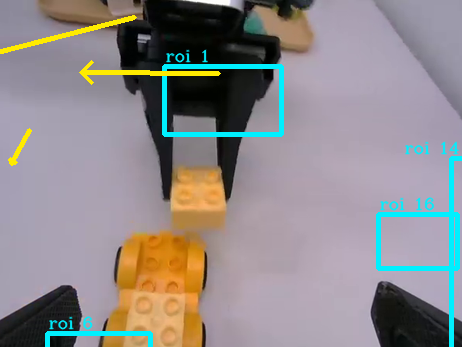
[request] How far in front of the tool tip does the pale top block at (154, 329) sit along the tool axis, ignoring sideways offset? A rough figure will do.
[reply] 47mm
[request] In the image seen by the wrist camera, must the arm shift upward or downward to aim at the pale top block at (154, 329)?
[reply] Down
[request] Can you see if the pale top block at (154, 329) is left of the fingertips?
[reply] Yes
